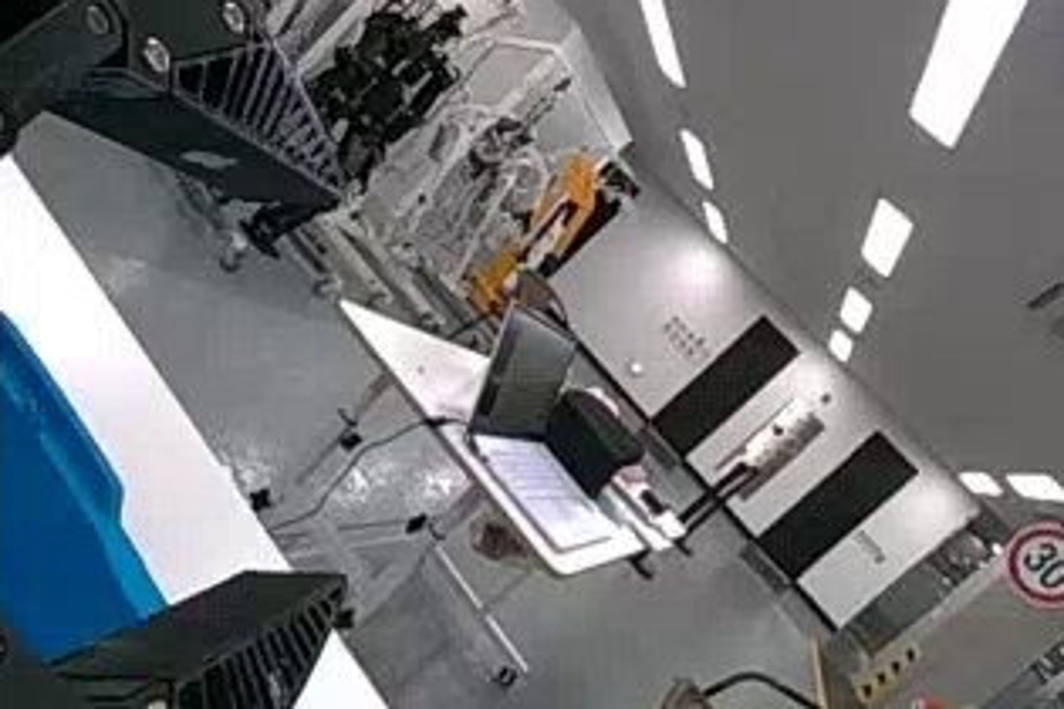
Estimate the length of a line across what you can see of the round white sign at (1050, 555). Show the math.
Actual size ≈ 46.5 cm
Opposite edges: (1050, 524), (1050, 606)
Size in the image = 606 - 524 = 82 px
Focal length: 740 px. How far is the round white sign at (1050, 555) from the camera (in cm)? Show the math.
Distance from the camera = focal length · actual size / size in the image = 740 · 46.5 / 82 = 419.6 cm
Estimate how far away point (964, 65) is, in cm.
291.0
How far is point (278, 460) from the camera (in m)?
2.17
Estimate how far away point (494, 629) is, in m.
2.25
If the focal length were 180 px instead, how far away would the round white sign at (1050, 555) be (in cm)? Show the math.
Distance from the camera = focal length · actual size / size in the image = 180 · 46.5 / 82 = 102.1 cm
